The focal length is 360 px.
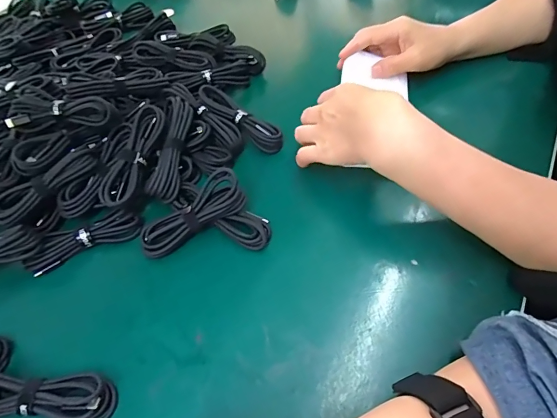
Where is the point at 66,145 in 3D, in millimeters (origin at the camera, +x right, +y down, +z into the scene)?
(-220, -66, 380)

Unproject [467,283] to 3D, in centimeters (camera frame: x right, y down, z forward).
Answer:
(16.5, 6.6, 32.0)

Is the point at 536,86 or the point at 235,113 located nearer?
the point at 235,113

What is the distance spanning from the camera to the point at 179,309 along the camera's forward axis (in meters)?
0.329

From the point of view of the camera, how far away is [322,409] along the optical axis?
0.266 m

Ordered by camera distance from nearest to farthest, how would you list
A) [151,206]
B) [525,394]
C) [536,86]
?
[525,394]
[151,206]
[536,86]

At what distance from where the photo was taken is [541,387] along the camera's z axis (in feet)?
0.649

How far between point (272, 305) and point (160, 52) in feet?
1.236

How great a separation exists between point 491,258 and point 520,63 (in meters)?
0.317

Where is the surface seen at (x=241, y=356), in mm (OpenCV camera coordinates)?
(-30, 121, 300)

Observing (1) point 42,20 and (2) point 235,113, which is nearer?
(2) point 235,113

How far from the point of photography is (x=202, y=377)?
11.50 inches

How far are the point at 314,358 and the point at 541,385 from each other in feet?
0.488

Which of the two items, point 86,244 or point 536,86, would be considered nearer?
point 86,244

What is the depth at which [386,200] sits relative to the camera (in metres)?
0.362

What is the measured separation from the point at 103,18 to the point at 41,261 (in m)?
0.419

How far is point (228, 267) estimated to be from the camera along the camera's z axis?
34.4 centimetres

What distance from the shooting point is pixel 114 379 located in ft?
0.971

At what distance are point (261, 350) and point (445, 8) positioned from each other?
31.02 inches

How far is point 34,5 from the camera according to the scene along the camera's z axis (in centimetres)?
60.3

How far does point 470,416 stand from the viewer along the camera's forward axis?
0.199m

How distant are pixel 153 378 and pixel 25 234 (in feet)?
0.596

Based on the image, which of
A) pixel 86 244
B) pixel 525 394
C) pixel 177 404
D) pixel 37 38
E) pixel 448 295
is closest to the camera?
pixel 525 394
